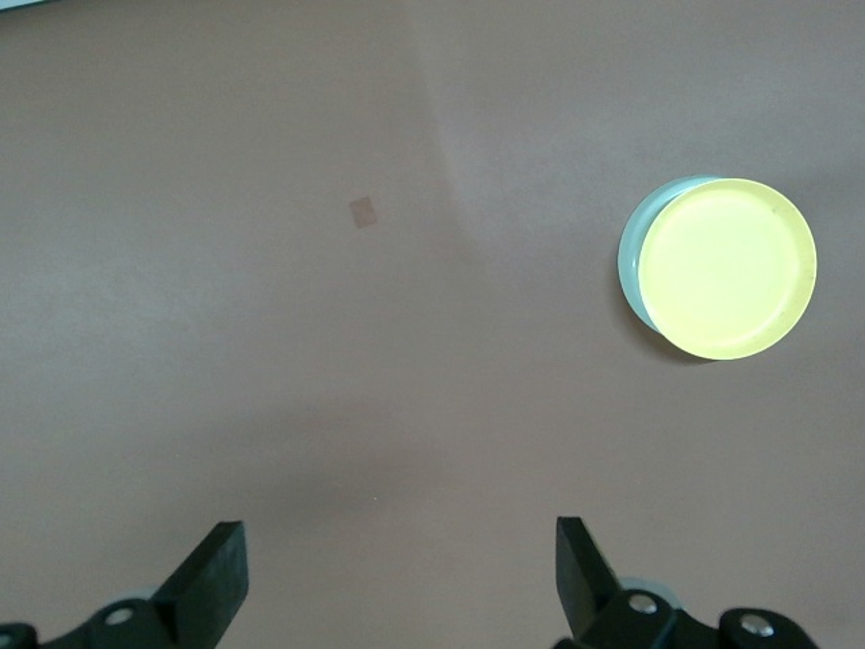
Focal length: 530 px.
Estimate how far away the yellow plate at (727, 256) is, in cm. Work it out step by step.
True size: about 18.5 cm
Opposite edges: (727, 179), (727, 358)
Size in pixels = 358 - 179 = 179 px
Distance = focal length * true size / size in pixels = 530 * 18.5 / 179 = 54.8 cm
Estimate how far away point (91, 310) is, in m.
0.57
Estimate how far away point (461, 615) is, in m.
0.60
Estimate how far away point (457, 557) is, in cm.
59.5
